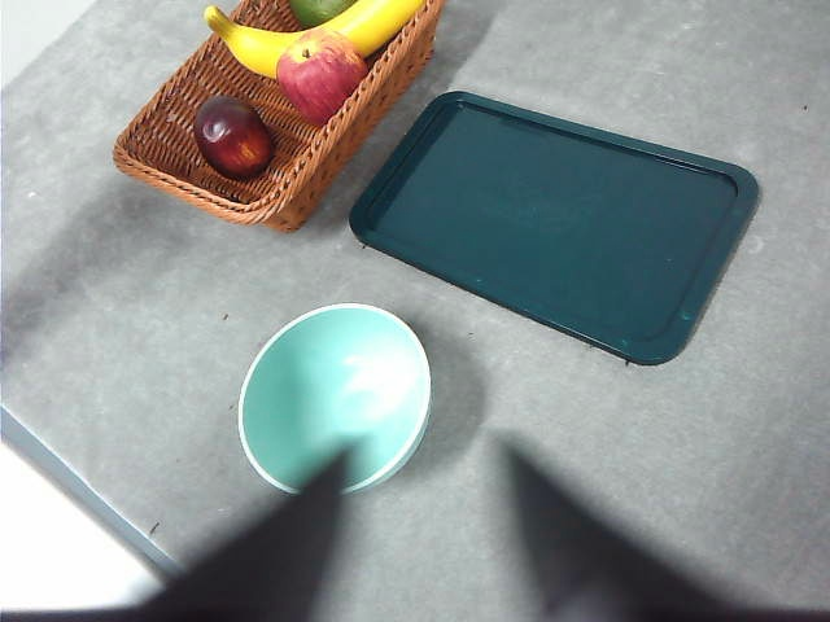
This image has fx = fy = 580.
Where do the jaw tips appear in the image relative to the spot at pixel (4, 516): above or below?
above
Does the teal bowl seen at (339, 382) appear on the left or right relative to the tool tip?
left
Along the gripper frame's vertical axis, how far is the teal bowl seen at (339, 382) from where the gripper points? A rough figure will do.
down by 12cm
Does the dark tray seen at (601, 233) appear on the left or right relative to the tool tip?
right
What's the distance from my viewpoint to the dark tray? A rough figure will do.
41cm
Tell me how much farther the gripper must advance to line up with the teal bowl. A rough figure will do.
26cm
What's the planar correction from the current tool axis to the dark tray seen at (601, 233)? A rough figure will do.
right by 12cm and down by 3cm
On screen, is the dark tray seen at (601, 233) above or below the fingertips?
above
